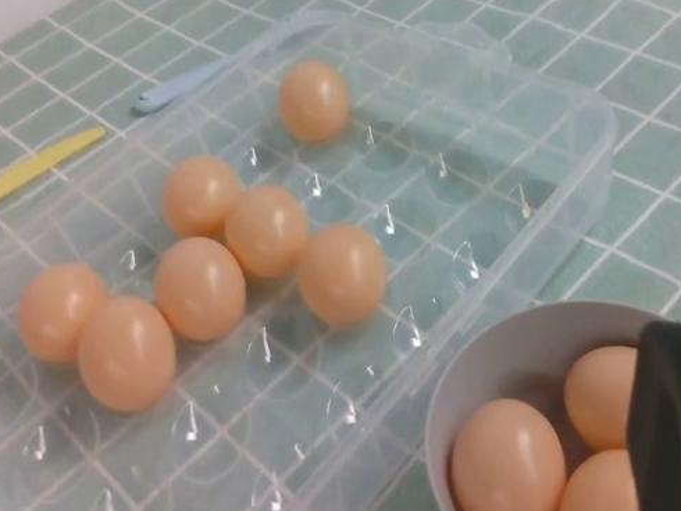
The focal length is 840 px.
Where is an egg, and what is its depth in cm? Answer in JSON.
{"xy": [506, 460], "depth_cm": 30.2}
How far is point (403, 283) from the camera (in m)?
0.43
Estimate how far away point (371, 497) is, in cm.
34.5
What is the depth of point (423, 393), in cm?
33.4
